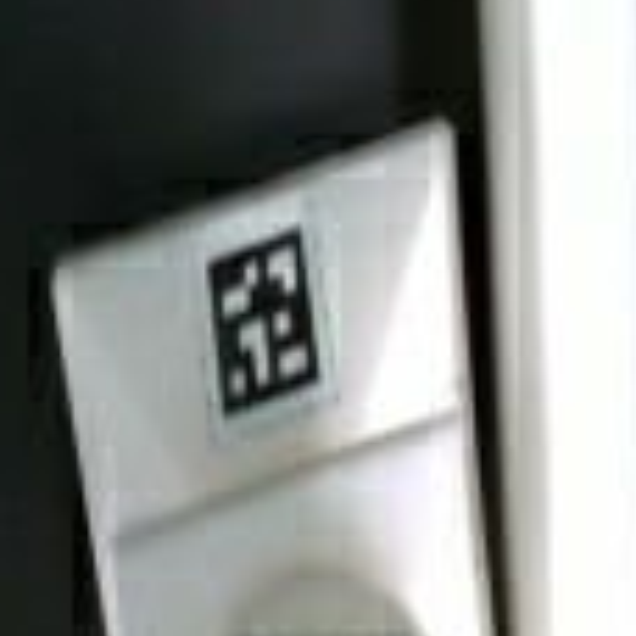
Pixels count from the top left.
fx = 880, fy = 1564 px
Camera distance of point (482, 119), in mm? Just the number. 196
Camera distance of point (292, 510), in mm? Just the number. 177
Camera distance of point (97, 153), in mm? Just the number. 187
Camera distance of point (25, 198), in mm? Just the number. 186
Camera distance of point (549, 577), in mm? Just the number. 180
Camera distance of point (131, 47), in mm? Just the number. 185
